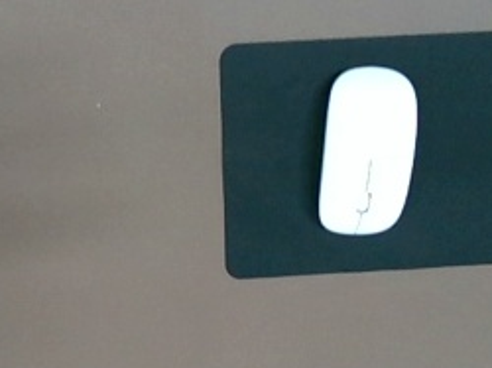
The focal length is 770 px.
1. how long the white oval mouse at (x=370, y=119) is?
roughly 0.111 meters
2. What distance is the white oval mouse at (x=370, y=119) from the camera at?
roughly 0.483 meters
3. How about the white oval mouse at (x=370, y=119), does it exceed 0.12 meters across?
no
